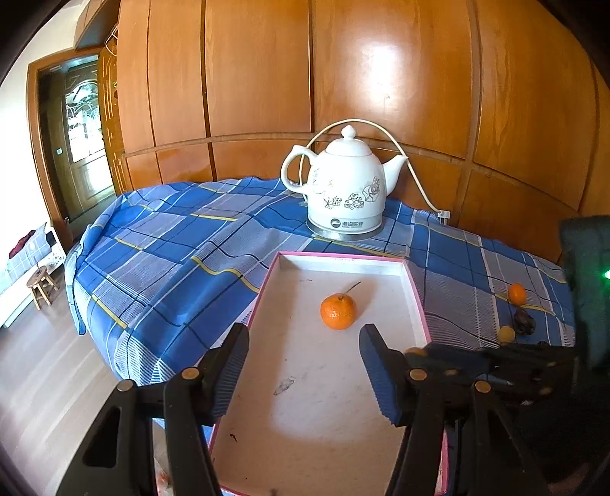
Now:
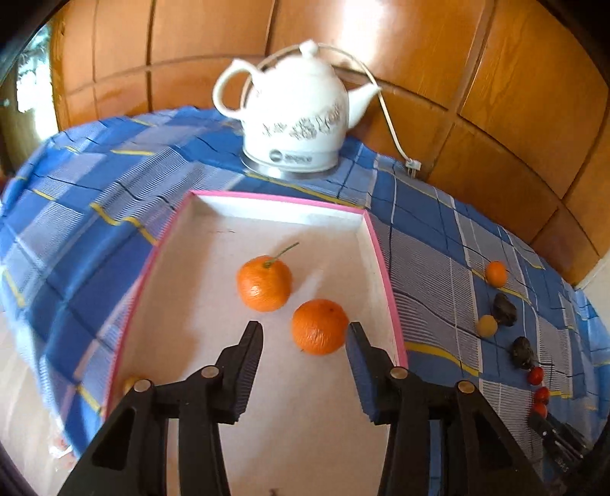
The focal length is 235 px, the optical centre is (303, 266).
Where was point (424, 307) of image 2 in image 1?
[452, 324]
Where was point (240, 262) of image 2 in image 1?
[320, 298]
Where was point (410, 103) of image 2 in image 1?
[433, 160]
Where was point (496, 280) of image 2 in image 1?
[517, 299]
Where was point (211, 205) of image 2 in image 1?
[293, 262]
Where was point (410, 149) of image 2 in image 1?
[439, 202]
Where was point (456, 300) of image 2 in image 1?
[480, 319]
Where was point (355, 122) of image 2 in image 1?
[392, 188]
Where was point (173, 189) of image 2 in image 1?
[259, 249]
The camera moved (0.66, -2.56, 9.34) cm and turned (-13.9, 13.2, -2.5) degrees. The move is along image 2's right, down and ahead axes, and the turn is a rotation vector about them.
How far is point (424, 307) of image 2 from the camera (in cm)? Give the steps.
Same point in image 1: (452, 324)
Lens distortion: too large to triangulate
Depth ~ 20.4 cm
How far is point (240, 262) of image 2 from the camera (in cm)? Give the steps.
Same point in image 1: (320, 298)
Lens distortion: small
Corrected for the turn = (320, 298) rotated by (13.9, -13.2, 2.5) degrees = (265, 240)
Disparity in x = 265 - 240 = 25 px
Pixels from centre = 265 - 303 = -38 px
Depth = (focal length * move right - pixels from centre * move ahead) / disparity = (235 * 0.66 - (-38) * 9.34) / 25 = (155.1 - (-354.92)) / 25 = 510.02 / 25 = 20.4 cm
